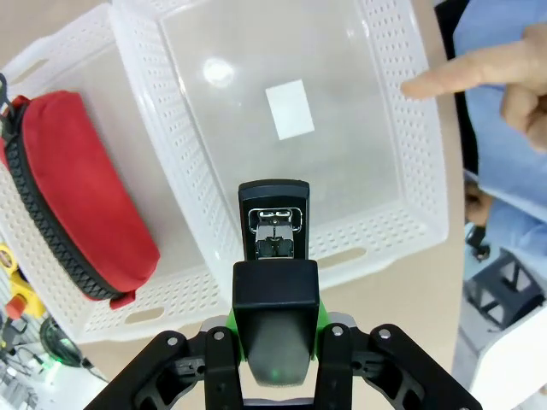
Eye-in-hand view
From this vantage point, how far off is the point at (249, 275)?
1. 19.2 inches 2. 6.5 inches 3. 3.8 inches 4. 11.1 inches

3. 3.8 inches

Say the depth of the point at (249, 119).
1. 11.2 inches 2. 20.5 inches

1. 11.2 inches

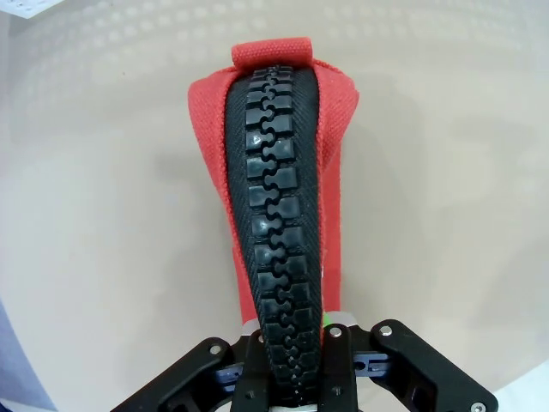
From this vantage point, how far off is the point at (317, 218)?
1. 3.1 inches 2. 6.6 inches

1. 3.1 inches

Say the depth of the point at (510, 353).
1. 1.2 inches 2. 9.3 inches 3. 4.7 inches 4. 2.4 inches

2. 9.3 inches

